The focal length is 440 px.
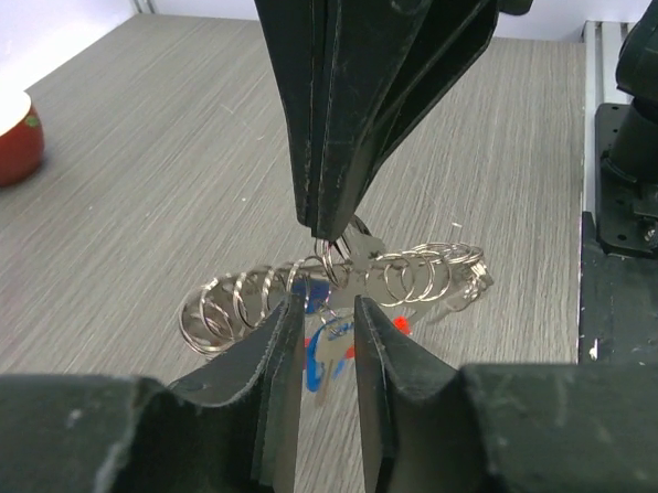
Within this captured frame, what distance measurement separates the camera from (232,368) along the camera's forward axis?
0.277 ft

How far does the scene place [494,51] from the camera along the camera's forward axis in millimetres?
546

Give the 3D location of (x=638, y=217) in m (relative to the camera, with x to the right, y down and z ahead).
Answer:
(0.243, -0.022, 0.331)

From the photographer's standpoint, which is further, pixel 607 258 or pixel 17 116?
pixel 17 116

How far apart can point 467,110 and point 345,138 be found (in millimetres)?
408

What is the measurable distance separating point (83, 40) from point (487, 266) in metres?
0.719

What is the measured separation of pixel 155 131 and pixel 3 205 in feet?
0.554

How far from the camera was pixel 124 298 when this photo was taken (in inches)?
13.60

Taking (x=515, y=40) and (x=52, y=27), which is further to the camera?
(x=52, y=27)

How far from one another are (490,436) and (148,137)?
52.9 cm

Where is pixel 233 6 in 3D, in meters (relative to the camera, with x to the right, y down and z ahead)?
(-0.159, -0.401, 0.725)

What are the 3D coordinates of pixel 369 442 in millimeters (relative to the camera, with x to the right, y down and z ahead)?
(9, 43, 93)

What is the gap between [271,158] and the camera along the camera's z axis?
444 mm

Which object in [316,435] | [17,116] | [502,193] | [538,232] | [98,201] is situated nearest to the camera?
[316,435]

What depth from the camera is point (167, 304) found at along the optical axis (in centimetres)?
33.7

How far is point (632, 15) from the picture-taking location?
0.550 meters

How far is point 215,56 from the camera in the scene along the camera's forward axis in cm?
61.4

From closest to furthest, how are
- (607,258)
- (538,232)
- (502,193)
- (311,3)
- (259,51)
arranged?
(311,3), (607,258), (538,232), (502,193), (259,51)

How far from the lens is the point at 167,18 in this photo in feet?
2.391

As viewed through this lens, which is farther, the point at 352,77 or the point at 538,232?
the point at 538,232

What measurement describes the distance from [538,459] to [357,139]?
3.33 inches

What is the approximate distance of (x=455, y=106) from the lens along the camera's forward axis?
1.551ft

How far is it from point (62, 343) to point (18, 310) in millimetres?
61
